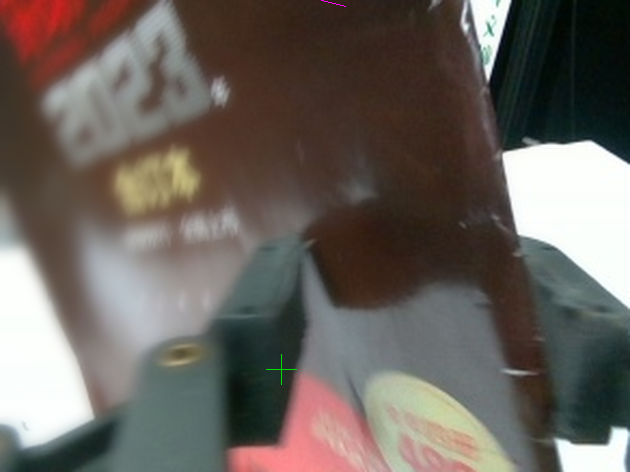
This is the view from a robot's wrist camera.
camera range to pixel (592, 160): 21.1 inches
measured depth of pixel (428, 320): 3.2 inches
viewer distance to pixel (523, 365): 2.8 inches
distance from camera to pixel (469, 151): 2.7 inches
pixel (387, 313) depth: 3.5 inches
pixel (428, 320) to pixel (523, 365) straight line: 0.7 inches
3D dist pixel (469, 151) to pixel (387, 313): 1.4 inches
